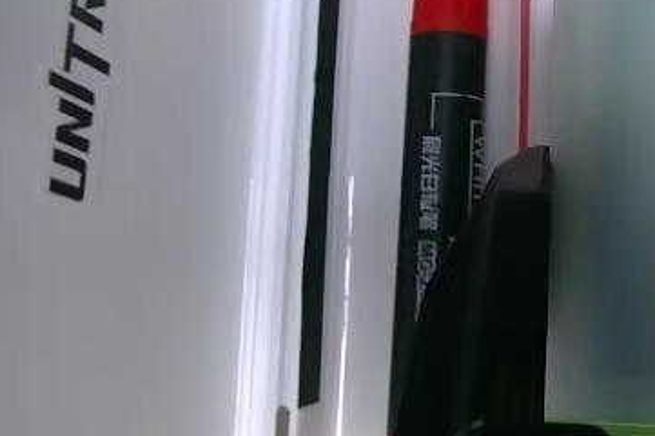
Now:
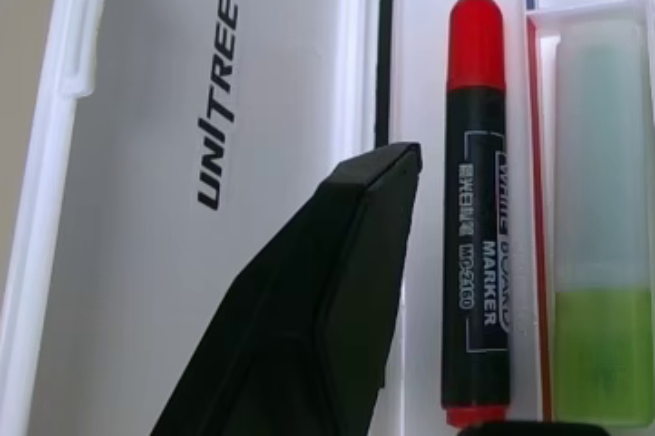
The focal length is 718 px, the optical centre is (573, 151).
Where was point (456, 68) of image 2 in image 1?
[424, 5]
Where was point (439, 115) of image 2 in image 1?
[401, 64]
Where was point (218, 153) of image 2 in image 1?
[83, 121]
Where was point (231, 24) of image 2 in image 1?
out of view
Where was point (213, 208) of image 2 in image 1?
[75, 199]
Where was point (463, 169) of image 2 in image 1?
[427, 143]
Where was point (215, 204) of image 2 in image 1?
[78, 194]
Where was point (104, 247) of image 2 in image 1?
out of view
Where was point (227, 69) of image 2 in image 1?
out of view
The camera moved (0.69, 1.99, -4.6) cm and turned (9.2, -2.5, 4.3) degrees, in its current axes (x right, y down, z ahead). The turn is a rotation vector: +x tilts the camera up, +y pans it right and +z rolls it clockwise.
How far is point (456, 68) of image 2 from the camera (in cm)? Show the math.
Same point in image 1: (424, 5)
Lens distortion: small
Corrected for the turn = (424, 5) rotated by (-9.2, 2.5, -4.3) degrees = (453, 133)
Disparity in y = 133 − 68 = 65 px
Pixels from centre = 133 − 151 = -18 px
Depth = (focal length × move down − pixels from centre × move ahead) / disparity = (718 × 1.99 − (-18) × (-4.6)) / 65 = (1428.82 − 82.8) / 65 = 1346.02 / 65 = 20.7 cm
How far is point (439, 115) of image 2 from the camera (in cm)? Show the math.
Same point in image 1: (401, 64)
Lens distortion: small
Corrected for the turn = (401, 64) rotated by (-9.2, 2.5, -4.3) degrees = (433, 192)
Disparity in y = 192 − 115 = 77 px
Pixels from centre = 192 − 151 = 41 px
Depth = (focal length × move down − pixels from centre × move ahead) / disparity = (718 × 1.99 − 41 × (-4.6)) / 77 = (1428.82 − (-188.6)) / 77 = 1617.42 / 77 = 21.0 cm
